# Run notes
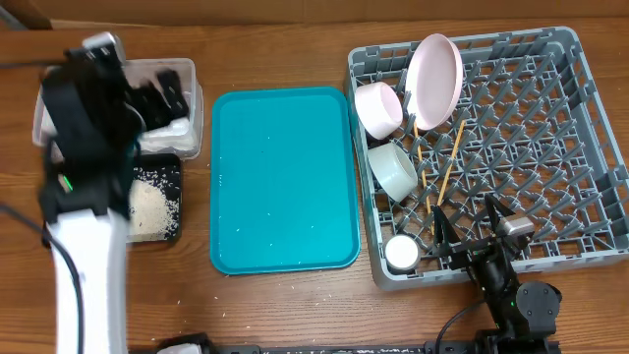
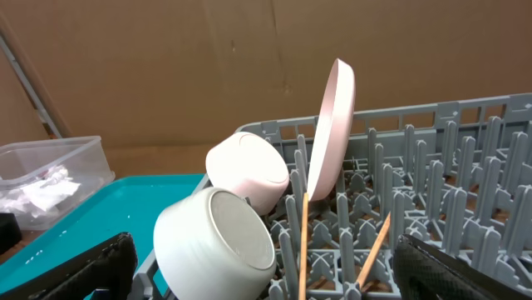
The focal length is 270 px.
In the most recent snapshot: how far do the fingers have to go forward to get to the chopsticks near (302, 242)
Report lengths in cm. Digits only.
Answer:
14.4
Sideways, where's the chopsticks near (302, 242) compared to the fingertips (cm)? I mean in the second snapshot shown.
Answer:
right by 4.0
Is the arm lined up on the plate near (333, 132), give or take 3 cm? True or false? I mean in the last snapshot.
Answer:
False
